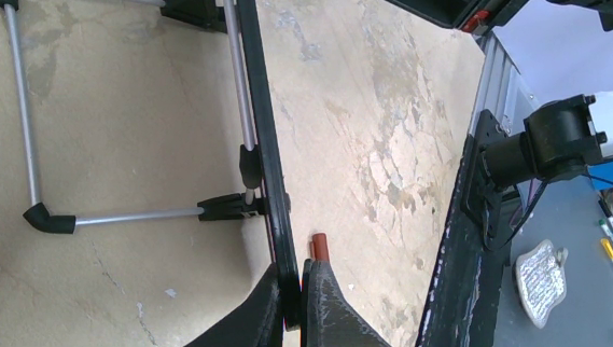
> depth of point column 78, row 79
29.9cm
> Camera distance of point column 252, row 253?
34.3cm
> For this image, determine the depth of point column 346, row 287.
39.4cm
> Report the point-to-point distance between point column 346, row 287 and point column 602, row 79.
64.5cm
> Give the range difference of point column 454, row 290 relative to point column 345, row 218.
7.0cm
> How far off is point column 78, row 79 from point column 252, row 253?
16.4cm
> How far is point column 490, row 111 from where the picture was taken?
68.3cm
